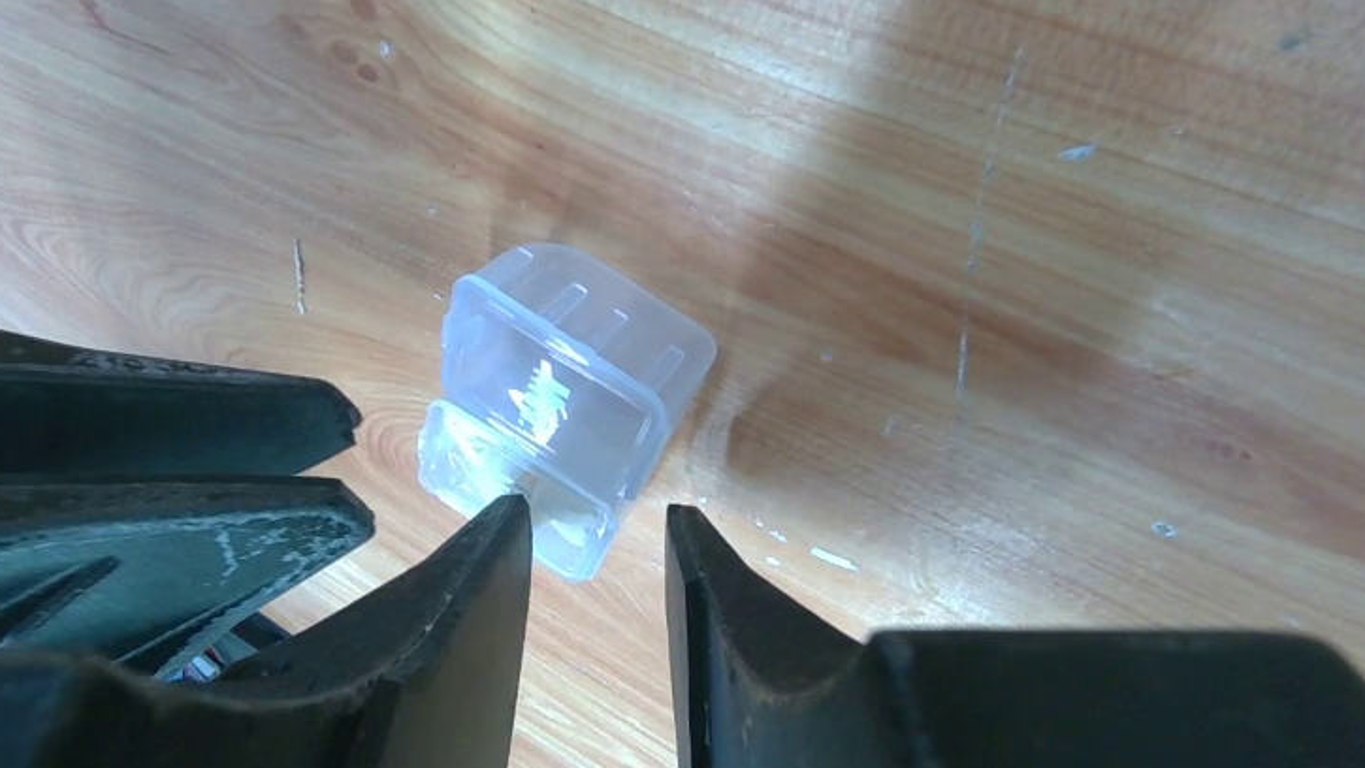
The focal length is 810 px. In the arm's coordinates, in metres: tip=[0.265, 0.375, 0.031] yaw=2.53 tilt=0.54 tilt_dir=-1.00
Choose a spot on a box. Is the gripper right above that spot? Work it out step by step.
Box: pixel (563, 392)
Where the gripper would land: (596, 512)
Error right in the image ≈ -0.002 m
Error up in the image ≈ 0.032 m
Image right, in the arm's axes = (cos(yaw), sin(yaw)) = (cos(2.53), sin(2.53)) = (-0.819, 0.574)
Image up, in the arm's axes = (-sin(yaw), cos(yaw)) = (-0.574, -0.819)
Move = error right · image right + error up · image up = -0.002 · (-0.819, 0.574) + 0.032 · (-0.574, -0.819) = (-0.017, -0.027) m
New position = tip + move = (0.265, 0.375) + (-0.017, -0.027) = (0.248, 0.348) m
Distance to move = √((-0.017)² + (-0.027)²) = 0.032 m
Lined up (within 0.02 m)? 0.032 ≥ 0.02, so no
